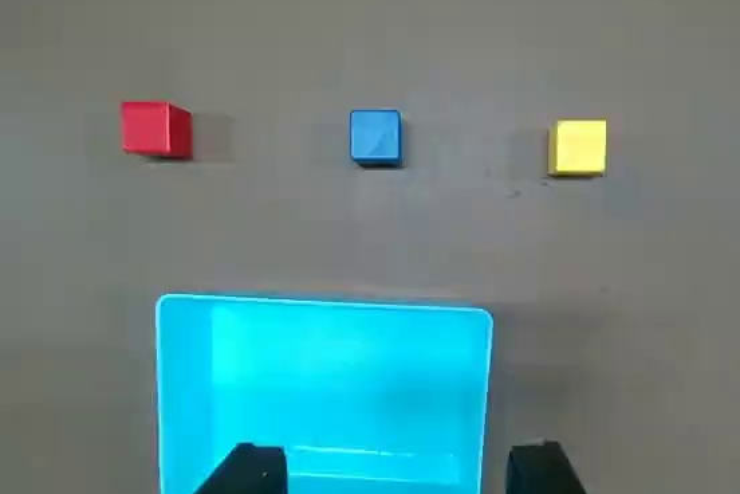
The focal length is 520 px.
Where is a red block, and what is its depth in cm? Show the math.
Position in the image: (157, 129)
Edge pixels: (156, 101), (156, 157)
Span in the image = 157 - 101 = 56 px
Actual span: about 5.5 cm
Distance from the camera = focal length * actual span / span in the image = 520 * 5.5 / 56 = 51.1 cm
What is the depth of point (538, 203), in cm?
57.1
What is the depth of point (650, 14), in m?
0.542
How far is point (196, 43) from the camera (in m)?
0.550
